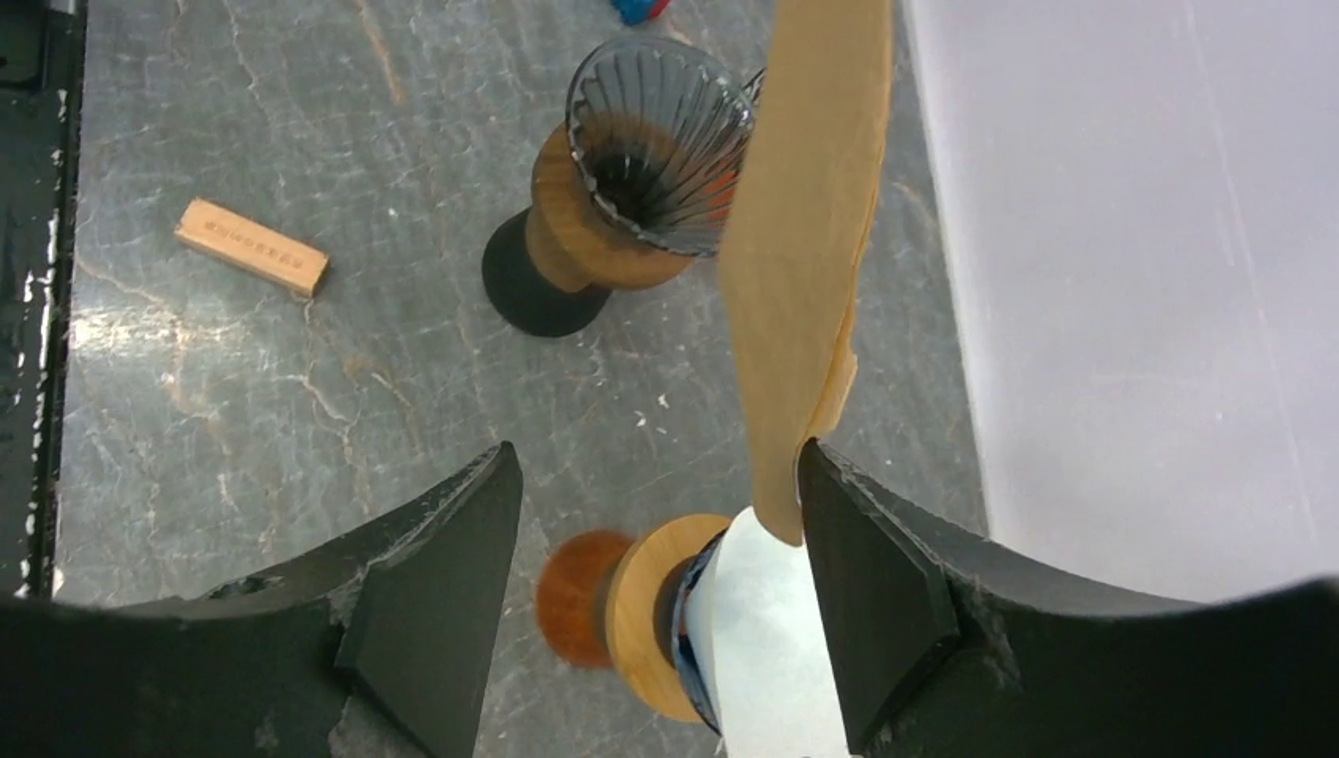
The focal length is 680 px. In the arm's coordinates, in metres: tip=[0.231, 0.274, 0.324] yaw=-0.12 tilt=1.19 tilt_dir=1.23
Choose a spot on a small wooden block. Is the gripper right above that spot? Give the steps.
Small wooden block: pixel (253, 245)
Spot straight below the gripper: (411, 516)
Offset right in the picture: about -0.103 m
Offset up in the picture: about 0.150 m
Picture right, in the arm's axes = (cos(yaw), sin(yaw)) = (cos(-0.12), sin(-0.12)) = (0.993, -0.120)
Picture up, in the arm's axes = (-sin(yaw), cos(yaw)) = (0.120, 0.993)
Move = offset right * picture right + offset up * picture up = -0.103 * (0.993, -0.120) + 0.150 * (0.120, 0.993) = (-0.084, 0.161) m
Goal = tip + move = (0.231, 0.274) + (-0.084, 0.161) = (0.147, 0.435) m
Length of the move = sqrt((-0.084)^2 + 0.161^2) = 0.182 m
Lined up (within 0.02 m)? 0.182 >= 0.02, so no
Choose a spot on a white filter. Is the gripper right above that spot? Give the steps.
White filter: pixel (757, 630)
Spot straight below the gripper: (411, 516)
Offset right in the picture: about 0.121 m
Offset up in the picture: about -0.054 m
Picture right, in the arm's axes = (cos(yaw), sin(yaw)) = (cos(-0.12), sin(-0.12)) = (0.993, -0.120)
Picture up, in the arm's axes = (-sin(yaw), cos(yaw)) = (0.120, 0.993)
Move = offset right * picture right + offset up * picture up = 0.121 * (0.993, -0.120) + (-0.054) * (0.120, 0.993) = (0.114, -0.068) m
Goal = tip + move = (0.231, 0.274) + (0.114, -0.068) = (0.345, 0.206) m
Length of the move = sqrt(0.114^2 + (-0.068)^2) = 0.133 m
Lined up (within 0.02 m)? 0.133 >= 0.02, so no
